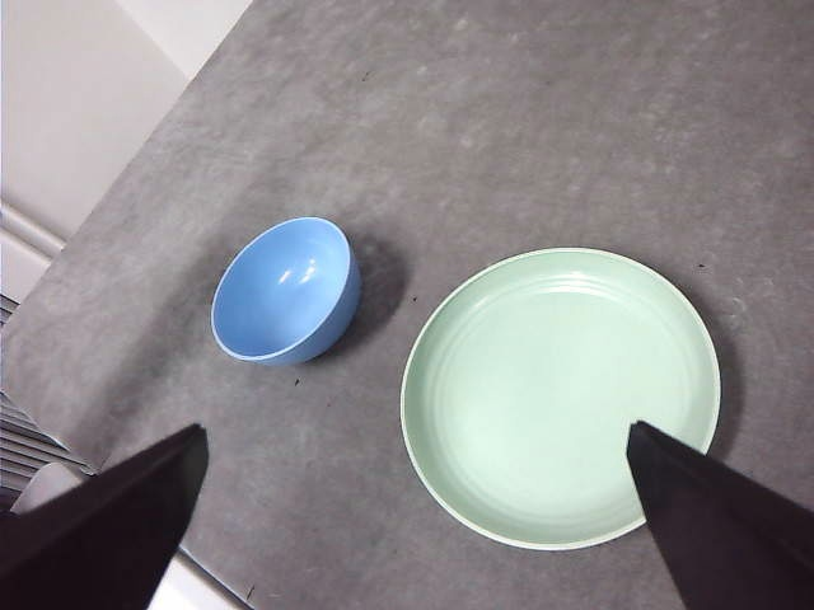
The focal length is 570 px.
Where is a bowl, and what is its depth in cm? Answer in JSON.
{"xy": [286, 309], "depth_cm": 51.3}
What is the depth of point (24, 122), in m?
1.10
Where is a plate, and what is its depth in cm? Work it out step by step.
Location: (560, 395)
Opposite edges: (452, 514), (663, 278)
Apparent size = √((663 - 452)² + (514 - 278)²) = 317 px
True size ≈ 19.6 cm
Distance from the camera = focal length · true size / apparent size = 570 · 19.6 / 317 = 35.2 cm
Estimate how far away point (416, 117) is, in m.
0.58
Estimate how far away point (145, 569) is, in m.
0.10
